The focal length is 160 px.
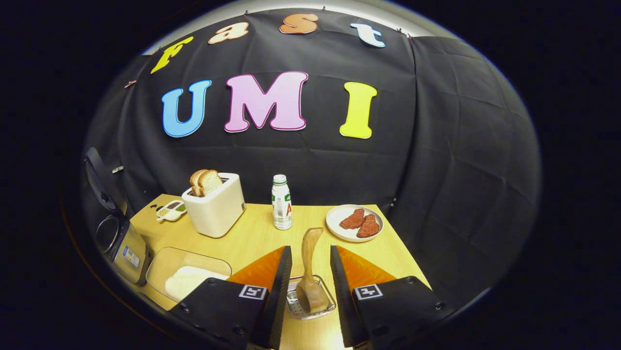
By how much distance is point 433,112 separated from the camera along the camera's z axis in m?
0.581

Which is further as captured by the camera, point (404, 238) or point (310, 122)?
point (404, 238)

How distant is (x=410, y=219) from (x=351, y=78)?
2.999ft

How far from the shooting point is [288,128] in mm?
633

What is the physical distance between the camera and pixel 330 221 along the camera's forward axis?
0.518 meters

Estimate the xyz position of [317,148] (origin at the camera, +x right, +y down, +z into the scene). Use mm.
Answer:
(21, -148, 680)

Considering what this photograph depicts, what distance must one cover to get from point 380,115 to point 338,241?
653mm

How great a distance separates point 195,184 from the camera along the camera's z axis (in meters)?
0.369

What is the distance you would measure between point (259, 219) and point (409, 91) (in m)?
1.032

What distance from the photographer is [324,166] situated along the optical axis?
0.713 metres

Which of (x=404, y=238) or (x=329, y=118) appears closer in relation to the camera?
(x=329, y=118)

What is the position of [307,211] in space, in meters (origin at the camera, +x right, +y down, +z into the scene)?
(-0.020, 0.150, 0.609)

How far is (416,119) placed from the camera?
664mm

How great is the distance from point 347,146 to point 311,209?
0.359 metres

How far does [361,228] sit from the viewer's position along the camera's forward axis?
1.509 ft

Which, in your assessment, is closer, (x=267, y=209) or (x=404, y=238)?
(x=267, y=209)

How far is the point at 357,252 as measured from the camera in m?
0.385

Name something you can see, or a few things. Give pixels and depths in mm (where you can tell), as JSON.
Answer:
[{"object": "white toaster", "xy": [216, 204], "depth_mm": 391}, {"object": "wooden spoon", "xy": [307, 276]}, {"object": "small bottle", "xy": [281, 201], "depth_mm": 450}, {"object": "metal chopstick holder", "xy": [293, 304]}, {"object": "small divided dish", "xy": [170, 212]}, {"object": "cooker", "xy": [119, 242]}]
